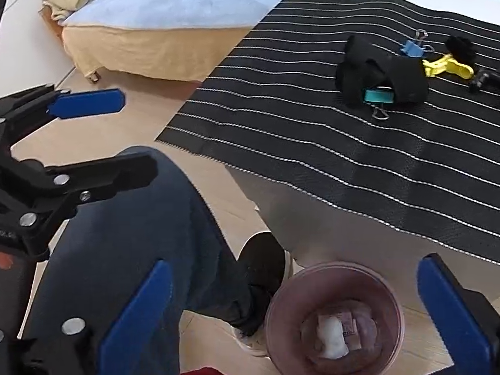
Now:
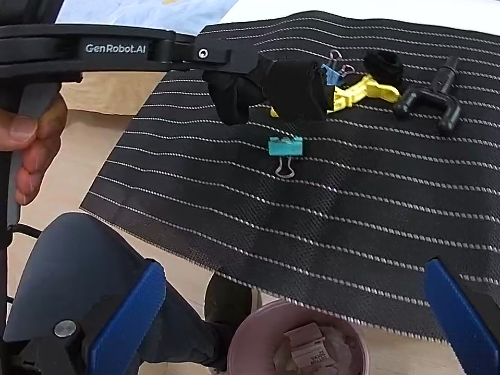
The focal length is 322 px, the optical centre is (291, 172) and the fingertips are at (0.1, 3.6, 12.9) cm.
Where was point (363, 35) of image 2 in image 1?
[438, 24]
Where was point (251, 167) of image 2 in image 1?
[349, 113]
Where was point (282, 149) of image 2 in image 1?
[378, 100]
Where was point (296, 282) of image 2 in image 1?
[393, 209]
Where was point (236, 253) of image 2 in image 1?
[337, 183]
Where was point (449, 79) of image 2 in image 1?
out of view
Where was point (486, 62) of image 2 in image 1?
out of view
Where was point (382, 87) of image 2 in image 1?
[460, 65]
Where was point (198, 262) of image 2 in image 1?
[301, 187]
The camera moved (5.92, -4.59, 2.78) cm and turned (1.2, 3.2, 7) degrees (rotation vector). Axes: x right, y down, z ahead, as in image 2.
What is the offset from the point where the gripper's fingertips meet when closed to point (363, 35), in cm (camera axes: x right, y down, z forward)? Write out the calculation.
In image 1: (438, 24)
Lens distortion: too large to triangulate
Depth ≈ 31.2 cm
Right of the camera ≈ 7.6 cm
Down from the camera ≈ -14.5 cm
Offset = (right, down, depth) - fingertips = (7.6, -14.5, 31.2) - (0.1, 3.6, 12.9) = (7.5, -18.1, 18.3) cm
Between the fingers? no
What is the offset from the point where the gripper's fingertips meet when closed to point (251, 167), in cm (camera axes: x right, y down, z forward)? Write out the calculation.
In image 1: (349, 113)
Lens distortion: small
Corrected for the turn = (349, 113) rotated by (-1.2, -3.2, -7) degrees = (323, 115)
Parallax in x = 323 - 251 = 72 px
Pixels from centre = 323 - 291 = 32 px
Depth = (focal length · move right - pixels from centre · move ahead) / parallax = (322 · 5.92 - 32 · 2.78) / 72 = (1906.24 - 88.96) / 72 = 1817.28 / 72 = 25.2 cm
Right of the camera = (x - centre x) · depth / focal length = (251 - 291) · 25.2 / 322 = -3.1 cm
Down from the camera = (y - centre y) · depth / focal length = (167 - 172) · 25.2 / 322 = -0.4 cm
Offset = (right, down, depth) - fingertips = (-3.1, -0.4, 25.2) - (0.1, 3.6, 12.9) = (-3.2, -4.0, 12.3) cm
Between the fingers? no
